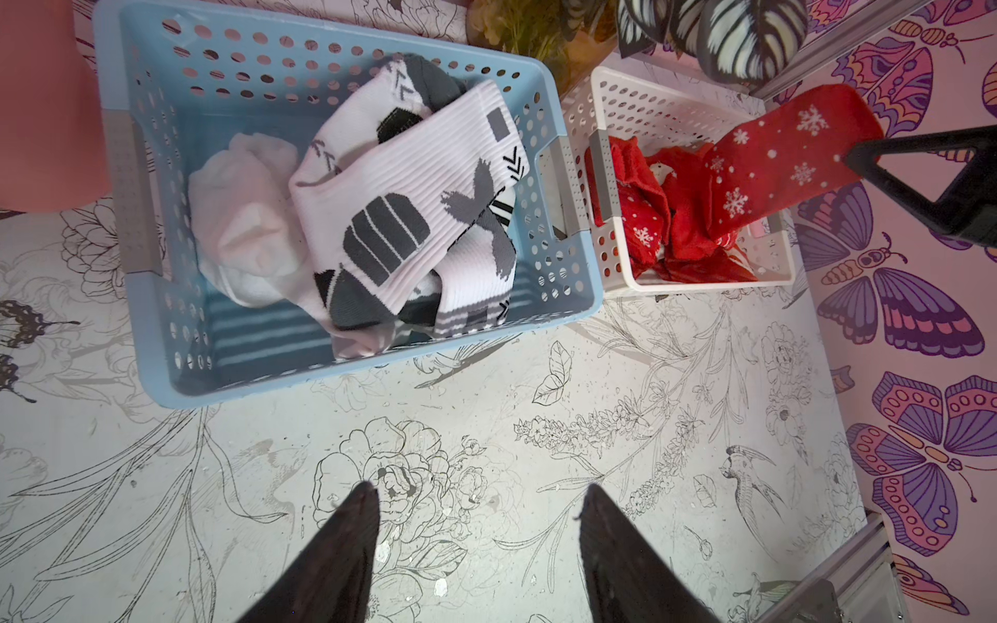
Please say if the plain white sock at (243, 226) is on the left or right of the tool.
[A] left
[B] right
Answer: A
What move do the gripper fingers need, in their own frame, to reach the red snowflaked sock at (778, 161)?
[A] 261mm to the left, then 55mm down, then 264mm forward
[B] 261mm to the right, then 55mm down, then 264mm forward
[C] 261mm to the right, then 55mm up, then 264mm forward
[D] 261mm to the left, then 55mm up, then 264mm forward
Answer: C
Is the white socks at (399, 205) found on the right side of the jaws from the camera's view?
[A] Yes
[B] No
Answer: B
How far must the jaws travel forward to reach the level of the white socks at (399, 205)?
[A] 172mm
[B] 99mm
Answer: A
